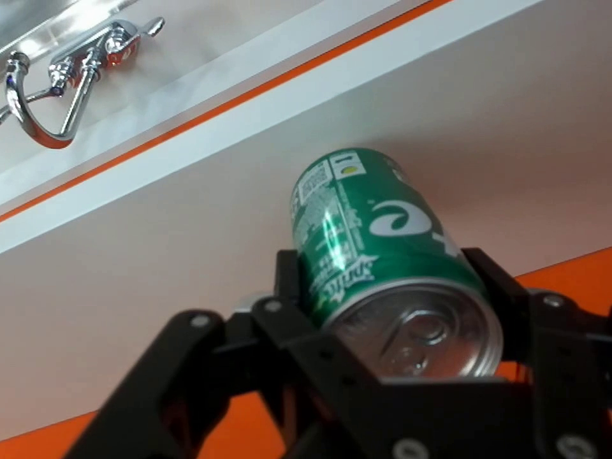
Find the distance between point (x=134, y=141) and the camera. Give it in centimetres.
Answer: 68.5 centimeters
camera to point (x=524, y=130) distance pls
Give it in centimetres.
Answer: 21.6 centimeters
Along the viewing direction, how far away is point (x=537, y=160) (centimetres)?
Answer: 23.2 centimeters
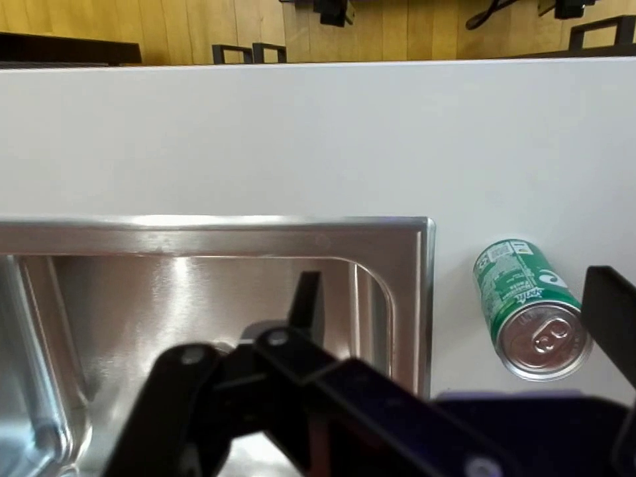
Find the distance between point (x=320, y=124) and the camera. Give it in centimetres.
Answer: 35.1 centimeters
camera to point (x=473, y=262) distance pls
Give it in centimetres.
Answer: 36.8 centimeters
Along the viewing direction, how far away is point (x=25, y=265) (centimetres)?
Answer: 53.3 centimeters
